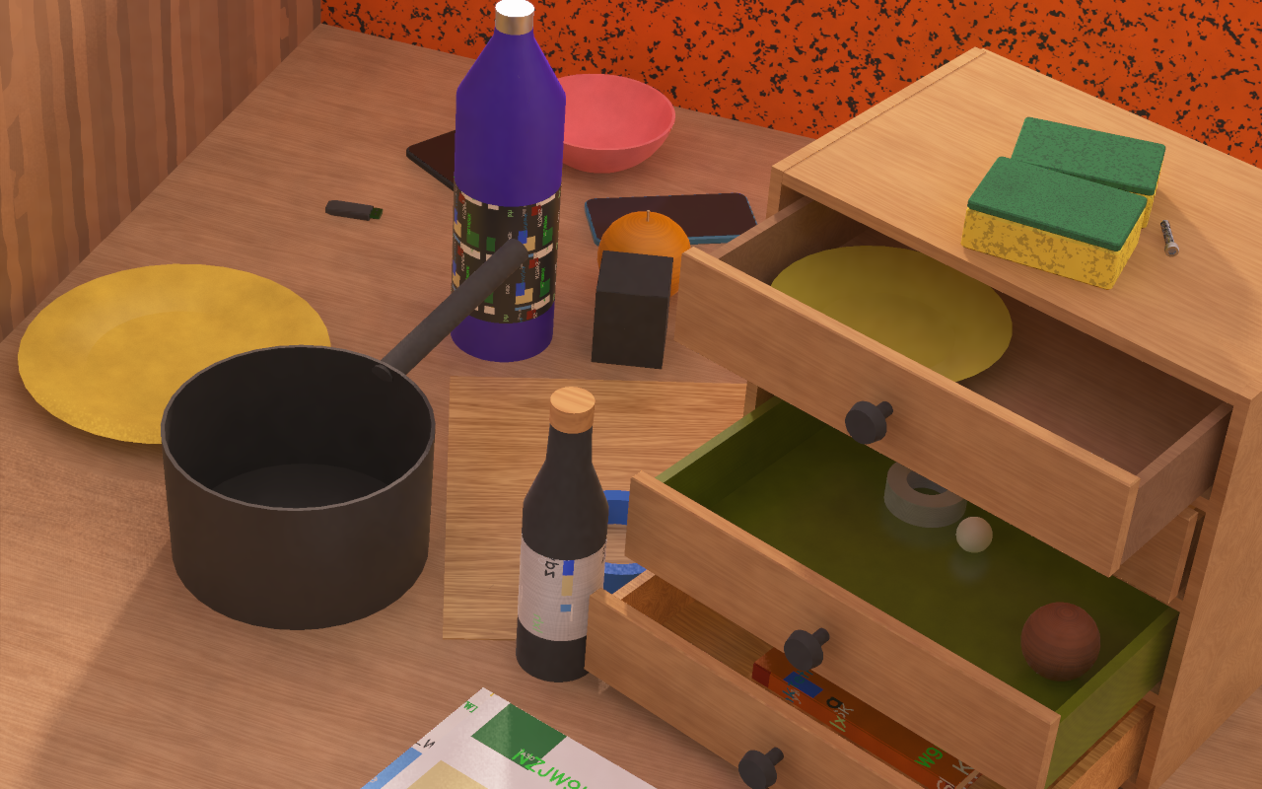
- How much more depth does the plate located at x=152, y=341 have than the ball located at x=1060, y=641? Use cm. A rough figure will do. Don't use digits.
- Forty-four centimetres.
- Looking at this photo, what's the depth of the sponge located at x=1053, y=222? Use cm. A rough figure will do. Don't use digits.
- One hundred sixty-one centimetres.
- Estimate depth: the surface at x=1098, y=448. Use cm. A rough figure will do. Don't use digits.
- One hundred sixty-one centimetres.
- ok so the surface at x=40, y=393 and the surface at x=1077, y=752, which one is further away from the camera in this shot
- The surface at x=40, y=393.
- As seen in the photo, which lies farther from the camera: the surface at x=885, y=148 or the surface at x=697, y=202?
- The surface at x=697, y=202.
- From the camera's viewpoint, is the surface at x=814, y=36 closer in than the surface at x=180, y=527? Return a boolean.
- False
